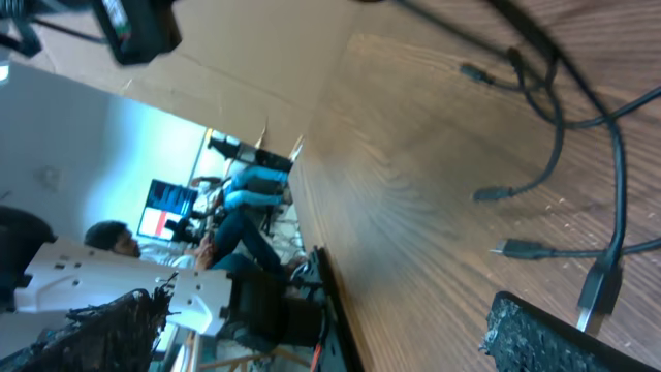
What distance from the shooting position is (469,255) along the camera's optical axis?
0.311 metres

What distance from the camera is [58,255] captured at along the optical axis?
327mm

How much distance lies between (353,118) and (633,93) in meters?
0.459

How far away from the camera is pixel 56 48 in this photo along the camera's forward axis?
0.724 metres

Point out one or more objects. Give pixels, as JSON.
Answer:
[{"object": "cables", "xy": [559, 134]}]

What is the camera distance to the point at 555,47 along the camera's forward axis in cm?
29.4

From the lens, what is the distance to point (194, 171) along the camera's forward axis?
3856mm

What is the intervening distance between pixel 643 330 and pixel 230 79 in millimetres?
841

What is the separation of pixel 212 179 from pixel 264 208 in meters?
0.697

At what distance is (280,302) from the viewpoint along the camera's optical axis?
429 millimetres

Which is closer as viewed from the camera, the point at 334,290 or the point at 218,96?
the point at 334,290

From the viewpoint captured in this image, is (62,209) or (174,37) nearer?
(174,37)

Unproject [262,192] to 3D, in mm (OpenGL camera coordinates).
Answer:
(-713, -91, -3674)

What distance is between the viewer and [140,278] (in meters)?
0.353

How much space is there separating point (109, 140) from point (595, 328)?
4.216 meters

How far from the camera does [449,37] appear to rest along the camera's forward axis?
44.3 cm

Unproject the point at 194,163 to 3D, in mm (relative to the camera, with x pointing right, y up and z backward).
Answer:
(-1528, 236, -3834)

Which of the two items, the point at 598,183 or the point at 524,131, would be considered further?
the point at 524,131
